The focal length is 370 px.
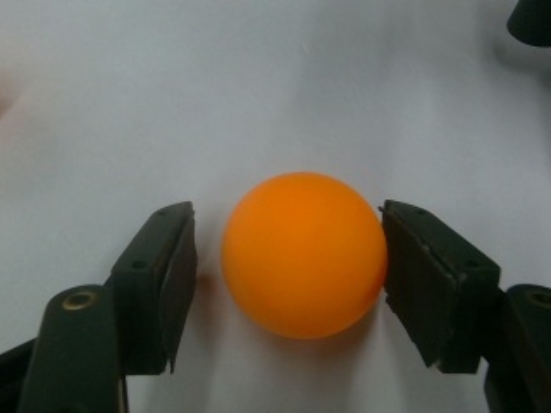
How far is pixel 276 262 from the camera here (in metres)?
0.078

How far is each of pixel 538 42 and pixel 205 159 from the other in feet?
0.494

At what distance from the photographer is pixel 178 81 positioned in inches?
5.86

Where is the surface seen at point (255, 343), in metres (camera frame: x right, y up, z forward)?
(-0.005, -0.037, 0.099)

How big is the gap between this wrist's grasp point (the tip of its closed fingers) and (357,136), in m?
0.054

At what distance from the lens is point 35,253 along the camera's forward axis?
0.104 metres

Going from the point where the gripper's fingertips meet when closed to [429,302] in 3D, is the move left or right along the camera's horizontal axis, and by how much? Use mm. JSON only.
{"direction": "right", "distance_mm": 27}

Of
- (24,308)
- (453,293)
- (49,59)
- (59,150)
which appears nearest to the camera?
(453,293)

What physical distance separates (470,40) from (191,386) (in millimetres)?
199

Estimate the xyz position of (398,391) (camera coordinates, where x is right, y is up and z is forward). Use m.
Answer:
(0.032, -0.048, 0.098)

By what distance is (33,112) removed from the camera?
0.431ft

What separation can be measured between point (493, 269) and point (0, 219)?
12.9 centimetres

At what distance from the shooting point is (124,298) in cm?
6.4

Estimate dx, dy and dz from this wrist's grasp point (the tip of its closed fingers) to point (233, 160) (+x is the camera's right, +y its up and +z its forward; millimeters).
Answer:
(-18, 23, 18)

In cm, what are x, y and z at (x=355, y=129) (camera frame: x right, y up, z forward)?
(3.1, 3.0, 14.7)

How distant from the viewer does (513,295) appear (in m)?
0.065

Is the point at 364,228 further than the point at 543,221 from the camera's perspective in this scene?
No

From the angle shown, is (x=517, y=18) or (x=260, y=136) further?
(x=517, y=18)

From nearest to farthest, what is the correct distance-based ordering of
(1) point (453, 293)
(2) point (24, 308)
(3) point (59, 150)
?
(1) point (453, 293) → (2) point (24, 308) → (3) point (59, 150)

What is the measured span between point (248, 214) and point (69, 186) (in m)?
0.070

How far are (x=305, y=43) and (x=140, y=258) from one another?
140mm

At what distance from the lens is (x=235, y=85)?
0.497 ft

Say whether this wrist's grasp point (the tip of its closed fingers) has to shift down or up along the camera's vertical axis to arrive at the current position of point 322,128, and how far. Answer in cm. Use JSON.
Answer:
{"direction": "up", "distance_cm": 3.7}

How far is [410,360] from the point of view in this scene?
0.103 metres

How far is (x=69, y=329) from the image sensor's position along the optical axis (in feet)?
0.181

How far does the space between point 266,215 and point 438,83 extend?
12.8cm

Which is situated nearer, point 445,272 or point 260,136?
point 445,272
